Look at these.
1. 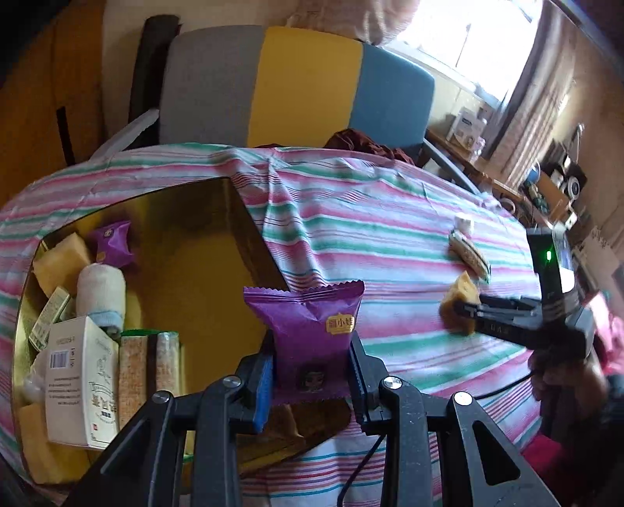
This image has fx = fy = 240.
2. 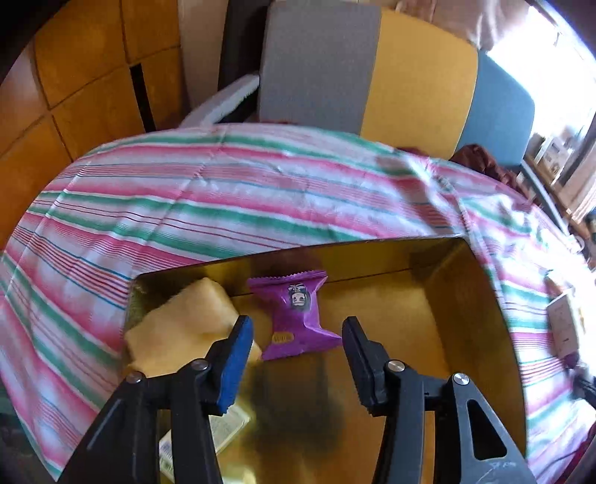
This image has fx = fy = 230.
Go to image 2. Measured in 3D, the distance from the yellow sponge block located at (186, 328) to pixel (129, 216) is 0.20 meters.
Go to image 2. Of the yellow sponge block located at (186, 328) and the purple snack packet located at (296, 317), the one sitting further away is the purple snack packet.
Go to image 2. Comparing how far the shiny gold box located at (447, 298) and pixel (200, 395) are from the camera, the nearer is pixel (200, 395).
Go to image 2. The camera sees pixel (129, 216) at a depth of 0.22 meters.
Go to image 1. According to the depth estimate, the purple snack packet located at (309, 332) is 0.10 meters from the camera.
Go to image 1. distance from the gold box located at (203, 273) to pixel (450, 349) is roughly 0.29 meters
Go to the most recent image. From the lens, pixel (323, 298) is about 0.18 meters away.
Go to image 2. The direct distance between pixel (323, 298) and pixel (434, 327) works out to 0.11 meters.
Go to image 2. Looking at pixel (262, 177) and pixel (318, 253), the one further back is pixel (262, 177).
